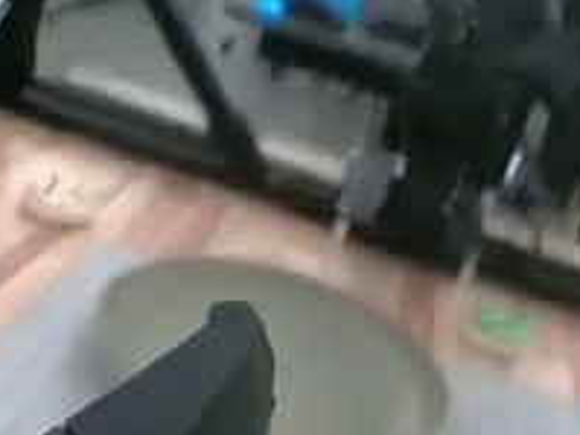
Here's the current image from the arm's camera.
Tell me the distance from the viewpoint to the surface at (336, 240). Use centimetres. The distance between the lens and the surface at (336, 240) is 75.4 centimetres.
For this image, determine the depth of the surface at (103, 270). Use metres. The distance from the camera to the surface at (103, 270) is 0.598 metres.
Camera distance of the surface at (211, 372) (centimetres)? In camera coordinates, the surface at (211, 372) has a depth of 8.9 centimetres.
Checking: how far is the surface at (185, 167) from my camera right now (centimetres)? Measured from the camera, the surface at (185, 167) is 78.9 centimetres away.
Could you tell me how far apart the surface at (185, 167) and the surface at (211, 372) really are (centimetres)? Straight-line distance, the surface at (185, 167) to the surface at (211, 372): 70.7 centimetres.
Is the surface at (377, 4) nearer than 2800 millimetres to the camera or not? yes
